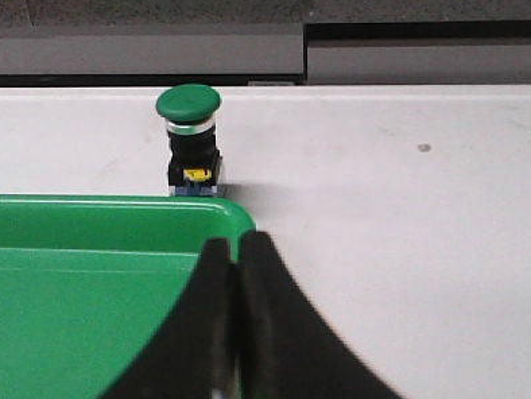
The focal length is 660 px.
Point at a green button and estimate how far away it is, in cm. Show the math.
Position in the image: (188, 103)
Edges: (157, 103), (219, 103)
Size in pixels = 219 - 157 = 62 px
Actual size ≈ 3.6 cm
Distance from the camera = focal length * actual size / size in pixels = 660 * 3.6 / 62 = 38.3 cm
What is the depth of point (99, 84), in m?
0.592
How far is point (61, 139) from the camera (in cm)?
51.0
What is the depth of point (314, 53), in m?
0.551
